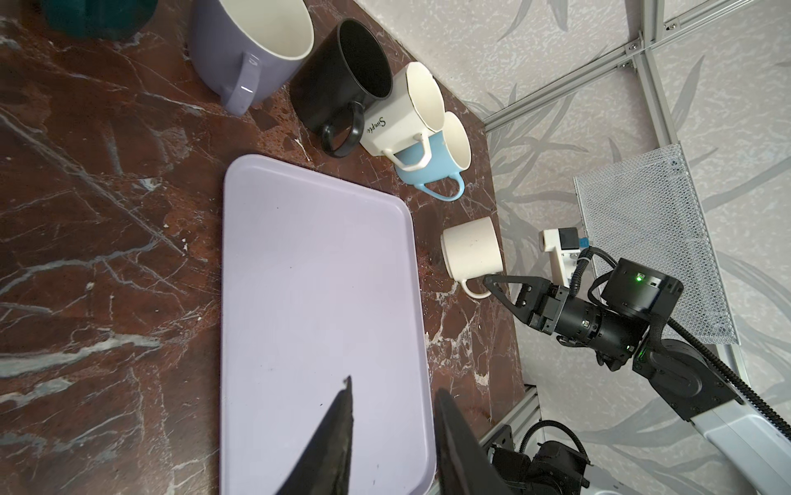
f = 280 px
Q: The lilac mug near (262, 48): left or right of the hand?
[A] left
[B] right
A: A
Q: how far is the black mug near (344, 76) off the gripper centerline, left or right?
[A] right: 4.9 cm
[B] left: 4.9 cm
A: B
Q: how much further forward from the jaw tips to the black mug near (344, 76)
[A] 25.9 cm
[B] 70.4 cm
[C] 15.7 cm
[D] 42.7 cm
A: A
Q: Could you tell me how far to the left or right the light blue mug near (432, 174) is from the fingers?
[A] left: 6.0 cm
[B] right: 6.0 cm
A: B
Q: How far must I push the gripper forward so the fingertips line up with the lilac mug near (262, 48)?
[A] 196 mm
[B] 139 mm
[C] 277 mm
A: A
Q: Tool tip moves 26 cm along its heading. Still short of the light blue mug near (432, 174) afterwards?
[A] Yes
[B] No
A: A
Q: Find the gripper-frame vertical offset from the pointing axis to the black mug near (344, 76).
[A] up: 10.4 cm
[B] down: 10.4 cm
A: A
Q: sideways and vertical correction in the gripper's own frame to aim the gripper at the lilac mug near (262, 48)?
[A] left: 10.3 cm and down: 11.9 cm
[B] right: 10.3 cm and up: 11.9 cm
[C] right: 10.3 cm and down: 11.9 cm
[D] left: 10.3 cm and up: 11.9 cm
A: D
